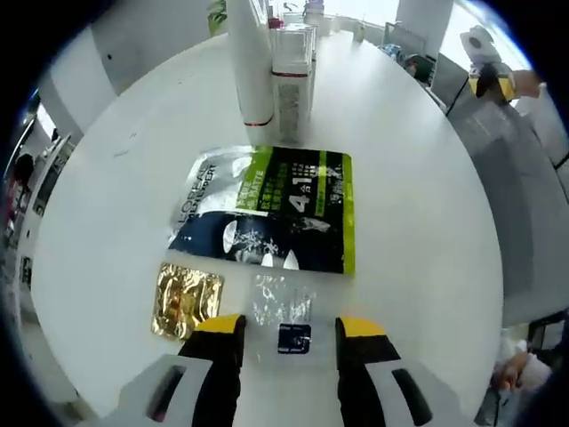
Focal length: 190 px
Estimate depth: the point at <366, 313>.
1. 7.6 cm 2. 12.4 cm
2. 12.4 cm
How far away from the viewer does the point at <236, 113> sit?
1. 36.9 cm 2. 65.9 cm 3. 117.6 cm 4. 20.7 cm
4. 20.7 cm
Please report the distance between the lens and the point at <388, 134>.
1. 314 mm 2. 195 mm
2. 195 mm
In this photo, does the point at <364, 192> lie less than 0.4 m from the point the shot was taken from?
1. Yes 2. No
1. Yes
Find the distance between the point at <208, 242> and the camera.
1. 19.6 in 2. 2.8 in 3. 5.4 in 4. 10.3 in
3. 5.4 in
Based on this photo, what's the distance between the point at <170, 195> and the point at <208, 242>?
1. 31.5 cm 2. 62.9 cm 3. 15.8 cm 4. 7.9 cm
4. 7.9 cm
